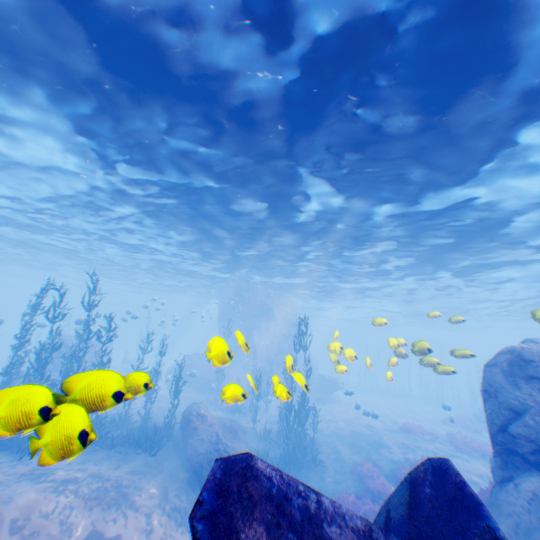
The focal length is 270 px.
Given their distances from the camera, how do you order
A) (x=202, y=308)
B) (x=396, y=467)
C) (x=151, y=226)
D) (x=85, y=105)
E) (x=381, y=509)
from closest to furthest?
(x=381, y=509) → (x=85, y=105) → (x=396, y=467) → (x=151, y=226) → (x=202, y=308)

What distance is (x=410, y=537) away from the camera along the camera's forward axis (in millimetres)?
3158

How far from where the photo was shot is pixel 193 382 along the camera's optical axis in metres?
30.2

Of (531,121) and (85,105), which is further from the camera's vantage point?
(85,105)

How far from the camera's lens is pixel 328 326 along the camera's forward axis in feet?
254

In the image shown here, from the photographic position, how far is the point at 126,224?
19.4 meters

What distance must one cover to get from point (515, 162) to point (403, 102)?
534cm

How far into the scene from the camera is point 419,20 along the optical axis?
6.02m

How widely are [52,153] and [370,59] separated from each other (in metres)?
13.5

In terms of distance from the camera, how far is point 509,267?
19.4 metres

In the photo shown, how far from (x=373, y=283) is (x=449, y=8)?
24.0 m

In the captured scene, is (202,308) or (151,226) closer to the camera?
(151,226)

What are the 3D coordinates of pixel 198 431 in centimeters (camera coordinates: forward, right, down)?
(1438, -380, 860)

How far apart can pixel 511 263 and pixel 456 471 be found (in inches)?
845

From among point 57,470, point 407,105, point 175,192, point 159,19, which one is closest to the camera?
point 159,19

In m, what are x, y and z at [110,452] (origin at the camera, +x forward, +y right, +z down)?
(12.46, -7.34, 8.43)

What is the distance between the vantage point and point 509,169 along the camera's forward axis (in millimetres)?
10094

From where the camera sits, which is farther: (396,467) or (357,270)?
(357,270)

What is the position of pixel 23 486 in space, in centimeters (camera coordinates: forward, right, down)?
(834, -762, 668)

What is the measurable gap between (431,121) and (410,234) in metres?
8.65

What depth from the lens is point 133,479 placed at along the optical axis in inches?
416

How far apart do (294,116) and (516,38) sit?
18.2 ft

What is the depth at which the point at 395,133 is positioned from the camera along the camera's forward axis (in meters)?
9.08
